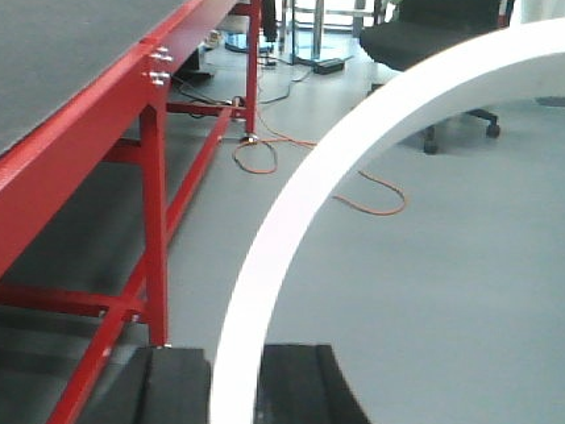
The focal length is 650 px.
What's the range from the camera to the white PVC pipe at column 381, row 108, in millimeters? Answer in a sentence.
The camera is separated from the white PVC pipe at column 381, row 108 by 104 millimeters.
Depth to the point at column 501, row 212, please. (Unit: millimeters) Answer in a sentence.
Along the camera's viewing axis, the point at column 501, row 212 is 2442 millimeters out.
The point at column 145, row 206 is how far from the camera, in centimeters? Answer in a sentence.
Measured from the camera, the point at column 145, row 206 is 136.3 centimeters away.
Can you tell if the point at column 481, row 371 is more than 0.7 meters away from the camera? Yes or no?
yes
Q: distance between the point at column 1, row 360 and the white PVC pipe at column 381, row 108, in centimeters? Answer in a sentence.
The direct distance between the point at column 1, row 360 and the white PVC pipe at column 381, row 108 works out to 166.3 centimeters.
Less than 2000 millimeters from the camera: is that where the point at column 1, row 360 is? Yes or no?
yes
